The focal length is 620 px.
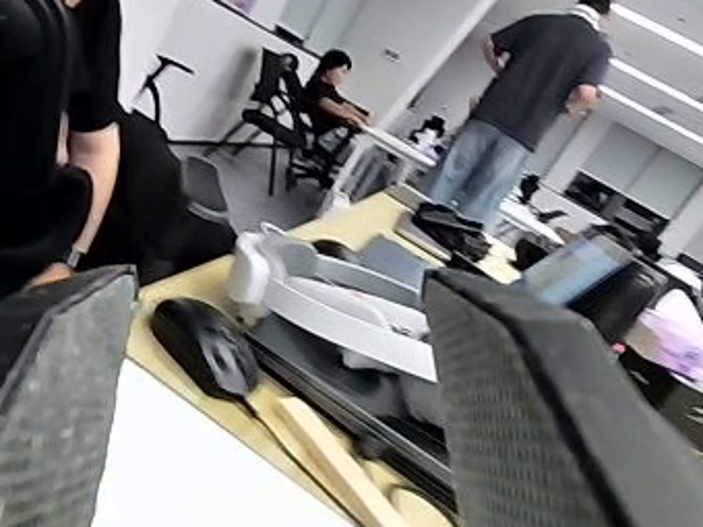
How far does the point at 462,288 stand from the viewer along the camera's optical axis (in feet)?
0.294

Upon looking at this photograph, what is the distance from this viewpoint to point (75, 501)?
0.239ft

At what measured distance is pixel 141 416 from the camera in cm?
39.3

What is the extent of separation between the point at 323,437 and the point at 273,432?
0.128ft

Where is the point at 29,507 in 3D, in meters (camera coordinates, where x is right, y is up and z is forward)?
(-0.033, -0.025, 0.060)

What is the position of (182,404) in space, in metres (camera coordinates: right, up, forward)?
(-0.119, -0.099, 0.430)

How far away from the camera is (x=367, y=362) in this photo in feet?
1.846

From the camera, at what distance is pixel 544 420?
0.211 feet

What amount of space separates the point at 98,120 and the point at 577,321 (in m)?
0.898

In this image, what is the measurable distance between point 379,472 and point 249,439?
0.110m

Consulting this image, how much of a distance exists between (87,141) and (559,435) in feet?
2.986

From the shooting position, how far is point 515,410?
2.77 inches

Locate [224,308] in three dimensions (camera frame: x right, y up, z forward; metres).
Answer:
(-0.122, -0.043, 0.586)

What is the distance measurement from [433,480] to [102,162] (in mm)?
653

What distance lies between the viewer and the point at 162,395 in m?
0.425

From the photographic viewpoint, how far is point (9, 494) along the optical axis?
0.056m

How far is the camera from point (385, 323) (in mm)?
561
